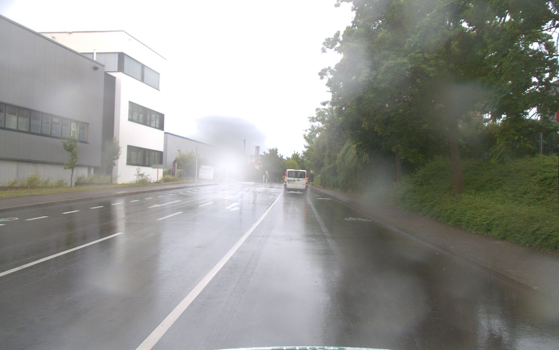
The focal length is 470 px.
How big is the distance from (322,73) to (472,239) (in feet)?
52.9

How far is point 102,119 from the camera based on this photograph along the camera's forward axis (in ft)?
117

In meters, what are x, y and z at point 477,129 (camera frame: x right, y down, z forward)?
(8.62, -1.83, 20.94)

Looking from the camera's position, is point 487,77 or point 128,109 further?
point 128,109

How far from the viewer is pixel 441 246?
10.8 m

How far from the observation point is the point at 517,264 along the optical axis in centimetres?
821

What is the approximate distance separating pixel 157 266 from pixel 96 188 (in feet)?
70.6

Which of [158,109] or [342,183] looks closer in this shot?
[342,183]

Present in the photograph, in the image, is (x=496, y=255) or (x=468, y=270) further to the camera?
(x=496, y=255)

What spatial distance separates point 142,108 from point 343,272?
39.8m

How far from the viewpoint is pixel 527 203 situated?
44.5 feet

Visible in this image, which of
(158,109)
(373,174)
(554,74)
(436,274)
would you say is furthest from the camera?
(158,109)

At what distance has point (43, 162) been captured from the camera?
29.5 m

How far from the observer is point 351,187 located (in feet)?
125

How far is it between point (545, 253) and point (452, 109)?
28.4ft

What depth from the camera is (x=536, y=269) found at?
7768mm

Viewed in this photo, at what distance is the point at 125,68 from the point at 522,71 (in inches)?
1465

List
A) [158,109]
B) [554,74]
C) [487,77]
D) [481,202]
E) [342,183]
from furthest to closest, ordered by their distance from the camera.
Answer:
[158,109], [342,183], [481,202], [487,77], [554,74]

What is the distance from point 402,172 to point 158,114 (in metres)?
28.6

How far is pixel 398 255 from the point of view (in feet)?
31.7

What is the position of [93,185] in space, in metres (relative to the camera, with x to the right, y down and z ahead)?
(-12.38, 0.81, 30.54)

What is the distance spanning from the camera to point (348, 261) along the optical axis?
870cm

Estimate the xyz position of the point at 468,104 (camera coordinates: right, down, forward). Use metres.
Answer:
(6.27, -2.18, 16.00)
